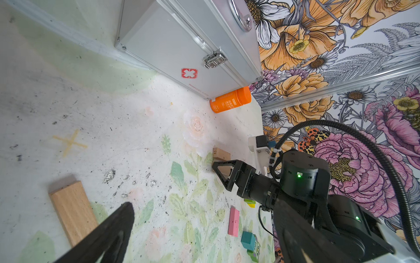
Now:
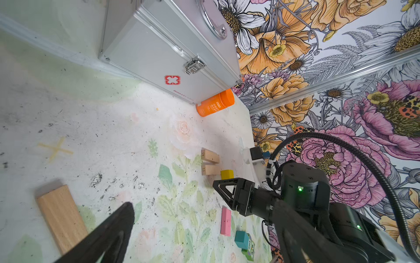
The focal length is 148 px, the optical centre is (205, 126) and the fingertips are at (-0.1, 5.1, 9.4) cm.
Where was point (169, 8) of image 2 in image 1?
out of view
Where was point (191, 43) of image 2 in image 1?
[214, 35]
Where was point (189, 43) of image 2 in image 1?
[212, 34]
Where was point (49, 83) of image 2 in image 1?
[64, 71]
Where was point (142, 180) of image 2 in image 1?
[154, 177]
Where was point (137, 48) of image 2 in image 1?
[156, 37]
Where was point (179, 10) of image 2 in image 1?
out of view
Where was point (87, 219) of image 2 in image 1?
[99, 216]
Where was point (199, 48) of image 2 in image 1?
[222, 40]
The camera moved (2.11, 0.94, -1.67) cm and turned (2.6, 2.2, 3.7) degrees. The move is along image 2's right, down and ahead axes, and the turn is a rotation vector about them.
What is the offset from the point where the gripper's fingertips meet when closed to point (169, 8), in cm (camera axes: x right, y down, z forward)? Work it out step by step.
Match in image 1: out of view, so can't triangulate
Estimated depth ≈ 19.2 cm
Right of the camera ≈ -4.5 cm
Down from the camera ≈ -14.3 cm
Offset = (right, down, depth) - fingertips = (-4.5, -14.3, 19.2) - (-0.1, 5.1, 9.4) = (-4.4, -19.4, 9.8) cm
Between the fingers? no
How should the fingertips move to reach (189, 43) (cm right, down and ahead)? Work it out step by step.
Match in image 1: (212, 34)
Lens distortion: small
Without the rotation = (212, 34) rotated by (-2.6, -2.2, -3.7) degrees = (201, 43)
Shift in x = 201 - 189 = 12 px
Pixels from centre = 201 - 205 = -4 px
Depth = (focal length · move right - pixels from centre · move ahead) / shift = (148 · 2.11 - (-4) · (-1.67)) / 12 = (312.28 - 6.68) / 12 = 305.6 / 12 = 25.5 cm
Right of the camera ≈ -2.7 cm
Down from the camera ≈ -13.4 cm
Offset = (right, down, depth) - fingertips = (-2.7, -13.4, 25.5) - (-0.1, 5.1, 9.4) = (-2.6, -18.5, 16.1) cm
Between the fingers? no
